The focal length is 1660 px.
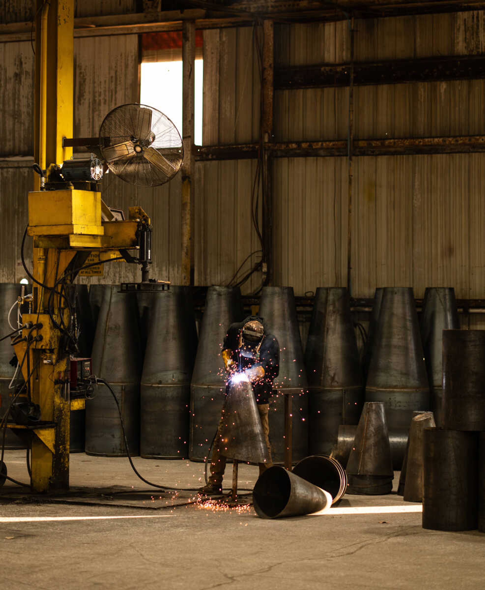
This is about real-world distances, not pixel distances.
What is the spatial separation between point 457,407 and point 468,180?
10729 mm

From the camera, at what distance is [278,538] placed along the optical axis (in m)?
11.6

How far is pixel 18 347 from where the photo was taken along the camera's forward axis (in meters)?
15.3

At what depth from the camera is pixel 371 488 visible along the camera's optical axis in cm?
1603

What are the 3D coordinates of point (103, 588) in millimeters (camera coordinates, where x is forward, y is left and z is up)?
(8969, 749, -1582)

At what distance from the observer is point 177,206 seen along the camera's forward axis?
24.5 m

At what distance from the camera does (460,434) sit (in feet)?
41.1

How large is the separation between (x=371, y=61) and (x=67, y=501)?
11045mm

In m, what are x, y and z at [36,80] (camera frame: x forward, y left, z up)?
(15.58, 1.93, 2.00)

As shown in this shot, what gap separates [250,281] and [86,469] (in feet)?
19.7

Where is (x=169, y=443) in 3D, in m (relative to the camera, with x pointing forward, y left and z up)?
(20.58, 0.90, -1.83)

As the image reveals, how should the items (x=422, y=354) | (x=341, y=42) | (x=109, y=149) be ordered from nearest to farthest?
1. (x=109, y=149)
2. (x=422, y=354)
3. (x=341, y=42)

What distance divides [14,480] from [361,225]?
8.82 meters

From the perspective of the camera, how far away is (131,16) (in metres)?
25.0

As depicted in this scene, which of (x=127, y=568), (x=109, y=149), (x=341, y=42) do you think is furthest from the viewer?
(x=341, y=42)

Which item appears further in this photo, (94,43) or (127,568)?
(94,43)

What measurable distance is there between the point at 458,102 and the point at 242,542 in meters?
12.9

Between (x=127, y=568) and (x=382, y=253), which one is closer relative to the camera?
(x=127, y=568)

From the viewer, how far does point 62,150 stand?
50.5 ft

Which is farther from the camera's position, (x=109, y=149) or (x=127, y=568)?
(x=109, y=149)

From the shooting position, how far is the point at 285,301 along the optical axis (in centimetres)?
2030

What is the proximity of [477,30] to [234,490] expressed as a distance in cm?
1064

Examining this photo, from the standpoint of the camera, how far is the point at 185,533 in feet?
39.1
